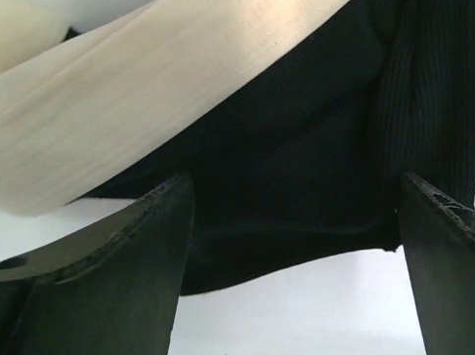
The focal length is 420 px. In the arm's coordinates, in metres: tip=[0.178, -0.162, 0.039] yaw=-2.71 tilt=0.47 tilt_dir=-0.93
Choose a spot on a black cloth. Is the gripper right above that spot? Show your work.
Black cloth: at (360, 112)
Spot straight below the gripper: (296, 178)
Offset right in the picture ≈ 0.022 m
Offset up in the picture ≈ 0.023 m
Picture right, in the arm's axes = (cos(yaw), sin(yaw)) = (cos(-2.71), sin(-2.71)) = (-0.908, -0.418)
Picture up, in the arm's axes = (-sin(yaw), cos(yaw)) = (0.418, -0.908)
Move = offset right × picture right + offset up × picture up = 0.022 × (-0.908, -0.418) + 0.023 × (0.418, -0.908) = (-0.010, -0.030) m
New position = tip + move = (0.178, -0.162) + (-0.010, -0.030) = (0.168, -0.192) m
Distance to move = √((-0.010)² + (-0.030)²) = 0.032 m
Lined up (within 0.02 m)? 0.032 ≥ 0.02, so no
